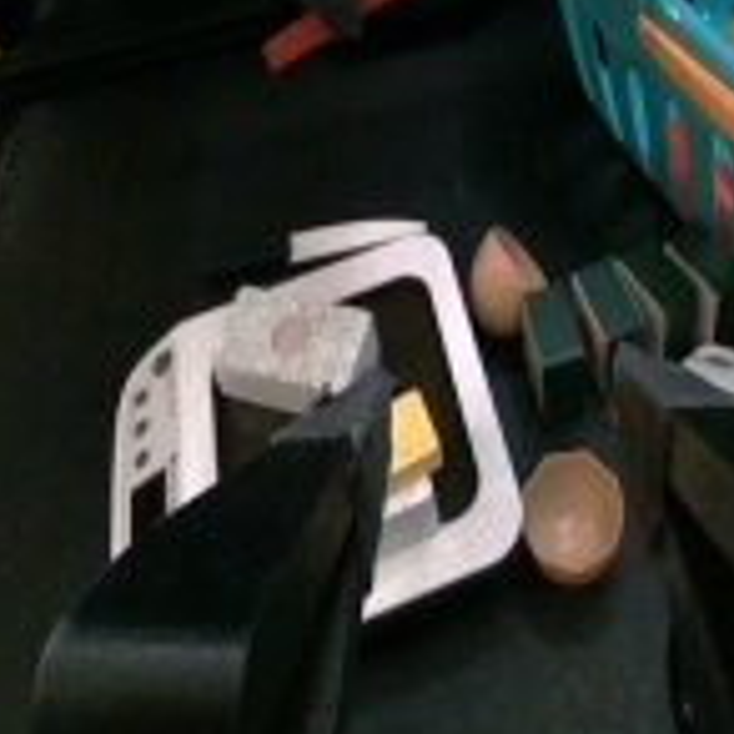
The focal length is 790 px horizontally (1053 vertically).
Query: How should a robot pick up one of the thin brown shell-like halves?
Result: Gently, with a light grip
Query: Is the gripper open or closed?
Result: Open
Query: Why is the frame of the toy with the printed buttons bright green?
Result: The frame isn't green; it is white.
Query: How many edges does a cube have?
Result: Twelve
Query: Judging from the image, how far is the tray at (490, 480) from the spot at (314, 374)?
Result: roughly 8.7cm
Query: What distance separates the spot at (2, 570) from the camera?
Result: roughly 41.8cm
